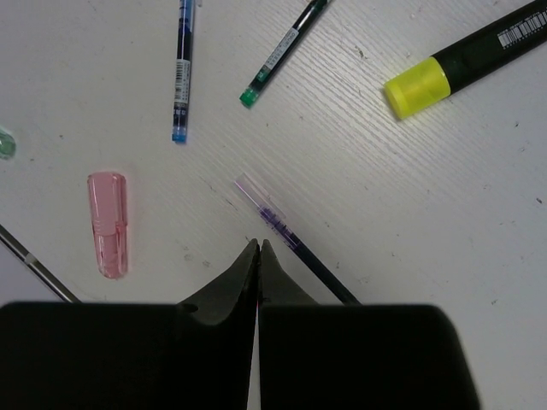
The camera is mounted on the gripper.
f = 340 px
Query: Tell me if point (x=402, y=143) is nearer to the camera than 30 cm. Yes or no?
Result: Yes
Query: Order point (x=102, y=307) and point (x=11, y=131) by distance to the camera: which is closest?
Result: point (x=102, y=307)
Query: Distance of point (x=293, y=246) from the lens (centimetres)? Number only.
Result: 24.4
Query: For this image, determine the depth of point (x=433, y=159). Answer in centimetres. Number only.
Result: 22.3
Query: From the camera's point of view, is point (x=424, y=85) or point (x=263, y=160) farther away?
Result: point (x=263, y=160)
